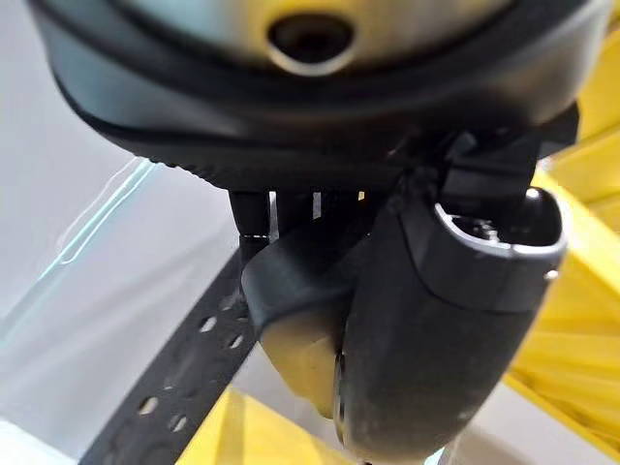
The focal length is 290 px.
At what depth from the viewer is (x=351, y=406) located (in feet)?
0.296

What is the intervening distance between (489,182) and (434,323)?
3.3 centimetres

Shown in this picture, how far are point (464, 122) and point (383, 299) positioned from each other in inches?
1.67

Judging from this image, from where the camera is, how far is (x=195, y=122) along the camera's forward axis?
0.055 m

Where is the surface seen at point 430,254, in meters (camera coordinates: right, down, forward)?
(0.022, 0.002, 0.061)

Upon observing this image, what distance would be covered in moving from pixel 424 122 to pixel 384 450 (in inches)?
3.77

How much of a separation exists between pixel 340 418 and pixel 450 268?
0.068 meters

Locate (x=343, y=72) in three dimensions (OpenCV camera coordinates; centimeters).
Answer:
(0.3, -2.9, 5.0)

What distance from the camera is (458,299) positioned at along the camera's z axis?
0.204ft

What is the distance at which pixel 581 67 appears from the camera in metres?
0.051

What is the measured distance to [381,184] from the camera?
0.070m

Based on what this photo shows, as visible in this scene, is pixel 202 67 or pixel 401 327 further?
pixel 401 327

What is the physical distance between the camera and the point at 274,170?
70 millimetres

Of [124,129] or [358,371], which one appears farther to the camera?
[358,371]

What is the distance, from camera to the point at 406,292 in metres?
0.067

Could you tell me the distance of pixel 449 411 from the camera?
0.078m

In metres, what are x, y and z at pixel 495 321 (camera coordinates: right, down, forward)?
(0.037, 0.017, 0.063)

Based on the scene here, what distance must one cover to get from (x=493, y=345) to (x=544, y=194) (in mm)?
35

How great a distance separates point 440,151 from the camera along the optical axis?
6.0cm

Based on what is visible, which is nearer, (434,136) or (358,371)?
(434,136)

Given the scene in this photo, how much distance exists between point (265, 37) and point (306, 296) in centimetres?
6.5
